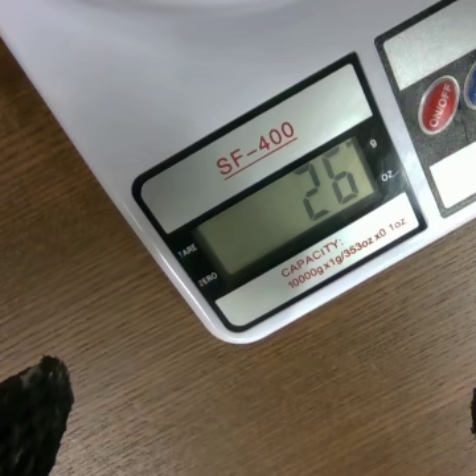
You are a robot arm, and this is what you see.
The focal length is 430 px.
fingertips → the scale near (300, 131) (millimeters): 65
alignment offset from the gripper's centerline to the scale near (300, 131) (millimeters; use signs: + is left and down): (-6, -48)
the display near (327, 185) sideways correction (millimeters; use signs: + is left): -14
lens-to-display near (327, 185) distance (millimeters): 121
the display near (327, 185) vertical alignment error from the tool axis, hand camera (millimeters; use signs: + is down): -32
